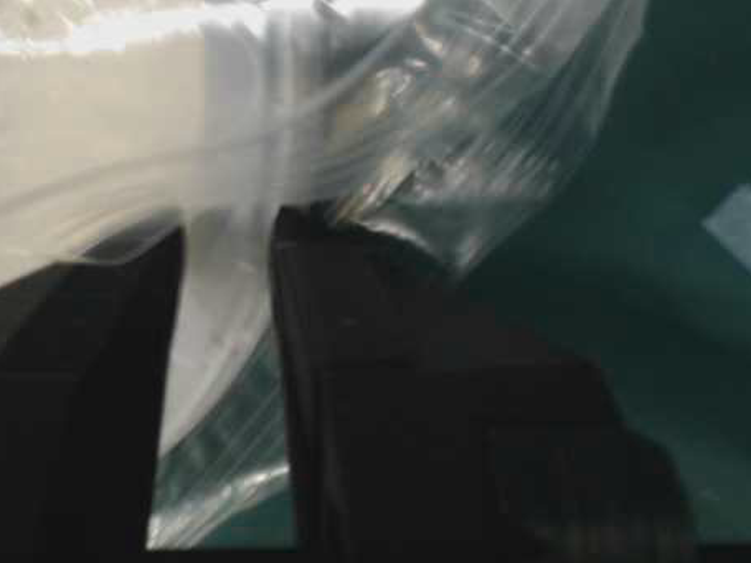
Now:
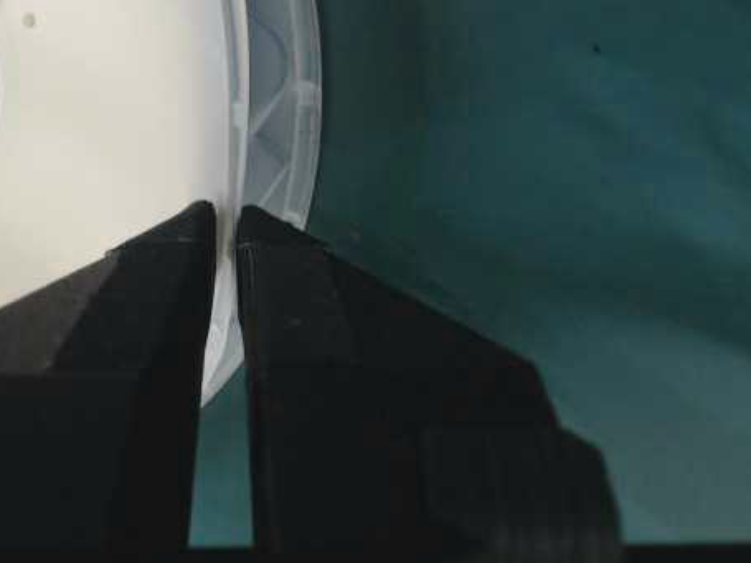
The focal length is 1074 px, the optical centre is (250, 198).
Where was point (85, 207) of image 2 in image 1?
out of view
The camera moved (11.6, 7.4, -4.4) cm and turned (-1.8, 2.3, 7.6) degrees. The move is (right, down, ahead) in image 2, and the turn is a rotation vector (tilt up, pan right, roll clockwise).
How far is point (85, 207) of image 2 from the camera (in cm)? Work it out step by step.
Same point in image 1: out of view, so can't triangulate
Estimated depth ~ 19.4 cm
